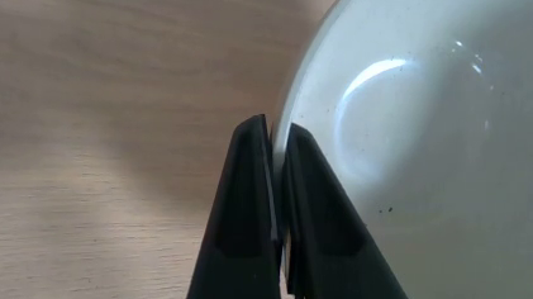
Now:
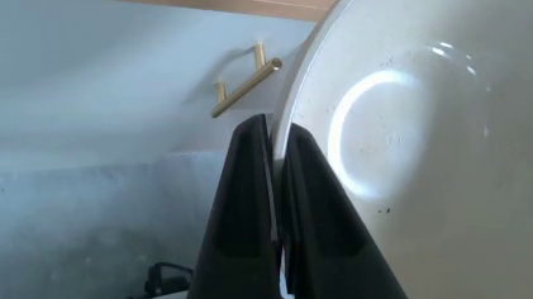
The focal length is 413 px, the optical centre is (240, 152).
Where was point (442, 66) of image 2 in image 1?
moved
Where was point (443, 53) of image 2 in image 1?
moved
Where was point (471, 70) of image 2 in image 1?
moved
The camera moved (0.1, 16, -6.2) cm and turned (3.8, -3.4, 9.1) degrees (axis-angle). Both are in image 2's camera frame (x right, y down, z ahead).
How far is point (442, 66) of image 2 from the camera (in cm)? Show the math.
Match in image 1: it moved, so can't triangulate
Depth ≈ 14.9 cm
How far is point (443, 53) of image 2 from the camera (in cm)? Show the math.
Match in image 1: it moved, so can't triangulate
Depth ≈ 14.7 cm
